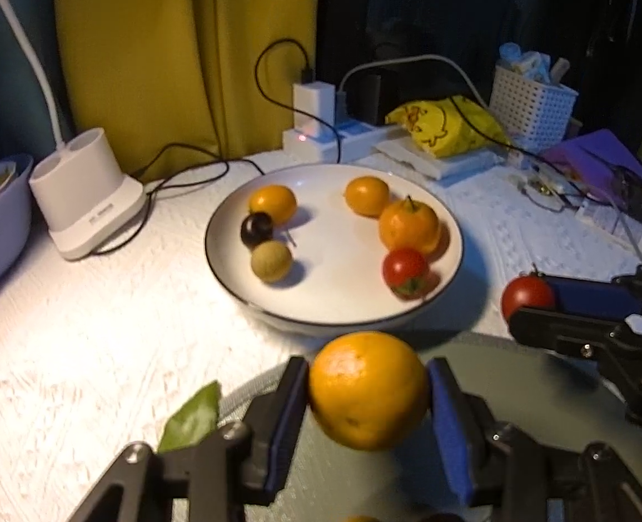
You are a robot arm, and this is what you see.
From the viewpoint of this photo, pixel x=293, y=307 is 0.205 meters away.
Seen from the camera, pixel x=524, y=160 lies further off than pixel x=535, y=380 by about 0.199 meters.
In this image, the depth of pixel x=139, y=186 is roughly 0.290 meters.
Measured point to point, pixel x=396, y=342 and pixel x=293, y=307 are 0.105 meters apart.
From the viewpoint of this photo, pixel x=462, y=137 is 0.322 meters away.
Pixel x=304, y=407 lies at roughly 0.105 meters from the camera.
